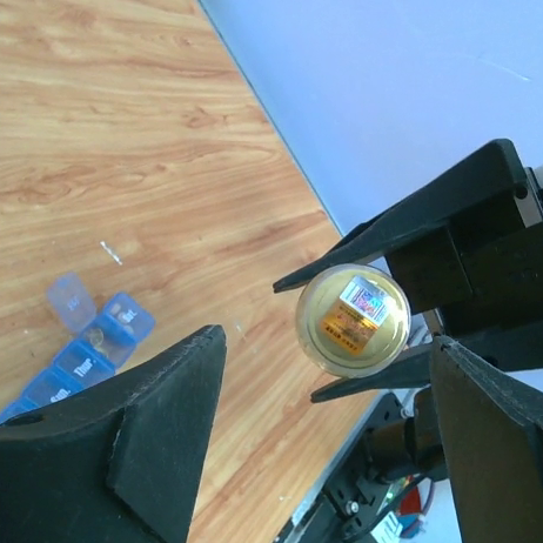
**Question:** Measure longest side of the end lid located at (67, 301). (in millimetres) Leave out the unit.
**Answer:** 40

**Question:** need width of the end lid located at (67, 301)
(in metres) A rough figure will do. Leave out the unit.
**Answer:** 0.03

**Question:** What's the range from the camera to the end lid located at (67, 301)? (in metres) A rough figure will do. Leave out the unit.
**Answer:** 0.33

